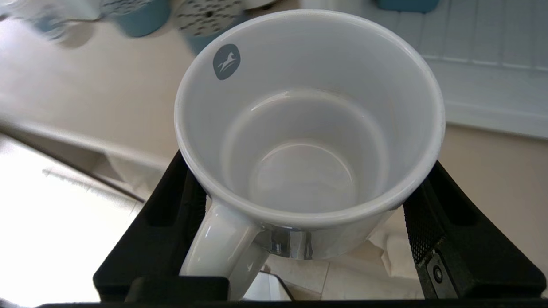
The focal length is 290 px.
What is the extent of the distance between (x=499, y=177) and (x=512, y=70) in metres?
0.121

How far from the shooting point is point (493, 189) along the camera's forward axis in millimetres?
319

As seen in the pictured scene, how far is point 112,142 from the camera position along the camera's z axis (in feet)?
1.560

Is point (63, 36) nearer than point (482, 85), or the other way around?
point (482, 85)

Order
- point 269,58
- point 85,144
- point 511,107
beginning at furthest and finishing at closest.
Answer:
1. point 85,144
2. point 511,107
3. point 269,58

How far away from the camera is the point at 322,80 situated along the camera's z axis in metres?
0.121

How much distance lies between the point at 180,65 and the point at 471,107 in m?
0.459

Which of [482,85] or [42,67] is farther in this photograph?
[42,67]

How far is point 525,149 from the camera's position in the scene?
1.079ft

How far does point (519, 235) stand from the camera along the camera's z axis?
0.295 m

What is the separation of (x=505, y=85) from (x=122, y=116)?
55.3 cm

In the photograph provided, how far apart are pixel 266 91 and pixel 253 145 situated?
24mm

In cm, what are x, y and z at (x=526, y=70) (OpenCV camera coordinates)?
(28.1, -9.3, 31.6)

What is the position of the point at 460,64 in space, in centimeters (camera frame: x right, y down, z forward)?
(22.2, -10.7, 33.8)

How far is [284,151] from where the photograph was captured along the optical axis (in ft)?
0.439

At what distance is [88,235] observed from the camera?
4.475ft

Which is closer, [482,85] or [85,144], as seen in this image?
[482,85]

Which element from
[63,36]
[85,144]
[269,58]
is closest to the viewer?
[269,58]

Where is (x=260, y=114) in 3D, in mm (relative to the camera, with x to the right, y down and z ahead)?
(-6, -17, 126)

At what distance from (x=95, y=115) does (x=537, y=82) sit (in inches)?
25.23

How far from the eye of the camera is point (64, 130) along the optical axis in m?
0.515

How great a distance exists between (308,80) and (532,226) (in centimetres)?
32.7

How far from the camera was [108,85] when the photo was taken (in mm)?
548
